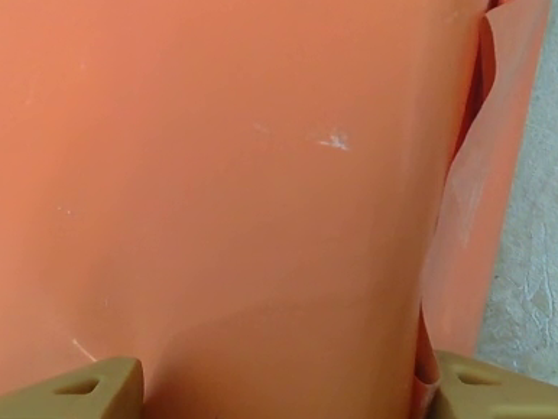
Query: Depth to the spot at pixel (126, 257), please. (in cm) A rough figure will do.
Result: 10 cm
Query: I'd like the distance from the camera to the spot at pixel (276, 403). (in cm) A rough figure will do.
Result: 8 cm
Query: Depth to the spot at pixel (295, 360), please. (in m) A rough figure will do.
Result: 0.08 m
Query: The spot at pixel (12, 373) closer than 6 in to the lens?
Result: Yep
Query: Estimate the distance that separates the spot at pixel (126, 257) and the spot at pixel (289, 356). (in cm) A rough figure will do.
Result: 4 cm
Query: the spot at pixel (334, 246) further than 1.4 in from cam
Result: Yep
